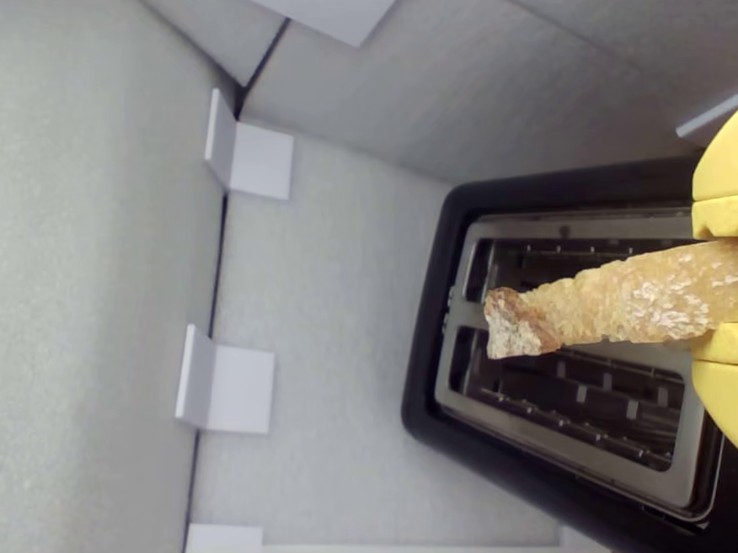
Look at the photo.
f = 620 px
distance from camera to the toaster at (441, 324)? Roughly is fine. 55 centimeters.
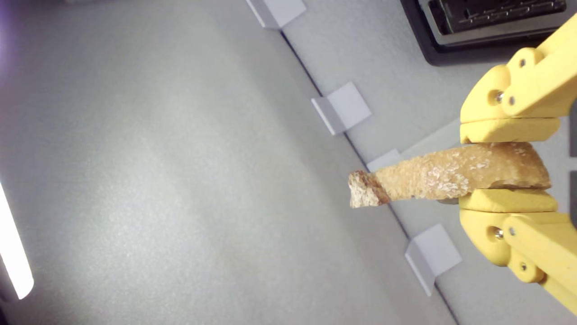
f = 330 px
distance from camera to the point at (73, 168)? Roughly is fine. 39 centimeters.
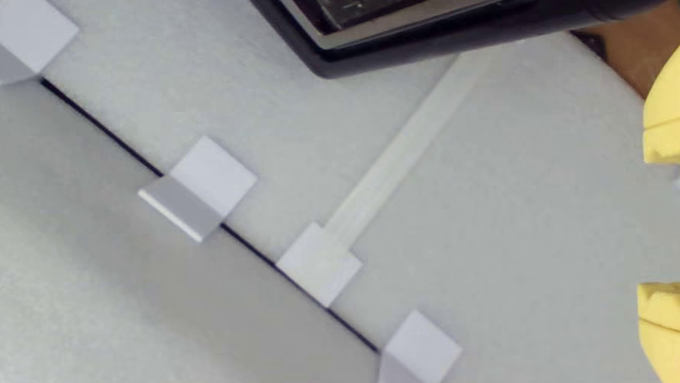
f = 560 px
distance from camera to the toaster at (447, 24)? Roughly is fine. 43 centimeters.
